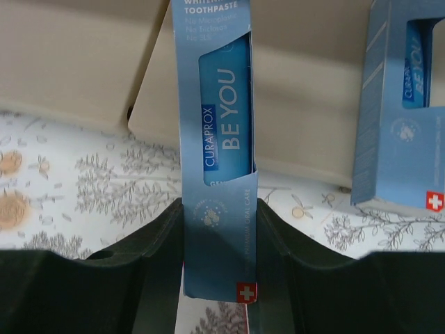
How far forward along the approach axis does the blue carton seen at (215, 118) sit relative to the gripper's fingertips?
The approach depth from the fingertips to the blue carton seen at (215, 118) is about 2.0 cm.
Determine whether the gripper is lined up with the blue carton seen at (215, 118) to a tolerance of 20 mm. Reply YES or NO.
NO
